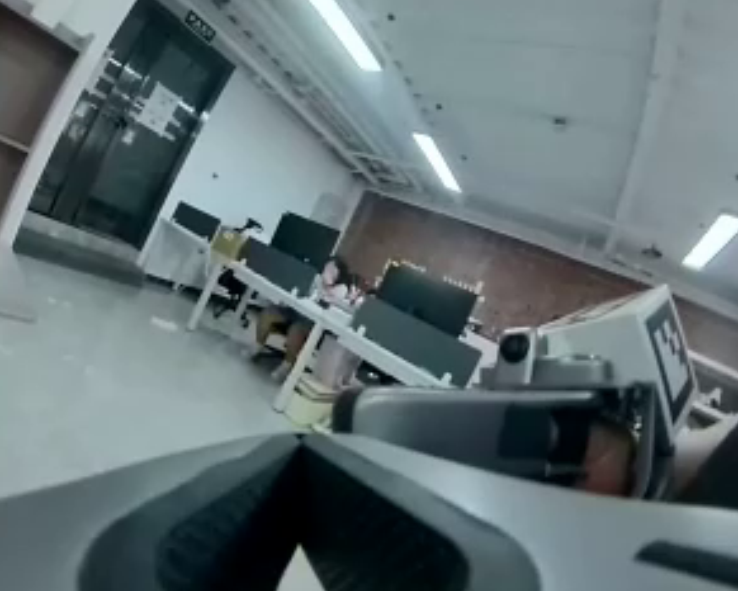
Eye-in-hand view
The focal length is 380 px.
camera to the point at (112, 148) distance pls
2.12 m

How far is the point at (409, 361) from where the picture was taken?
1.54 m

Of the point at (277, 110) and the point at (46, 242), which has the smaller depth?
The point at (46, 242)

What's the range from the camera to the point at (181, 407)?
1.33 m

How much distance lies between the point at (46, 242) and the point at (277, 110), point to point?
2.15 m

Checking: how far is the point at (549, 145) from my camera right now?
2.26 m

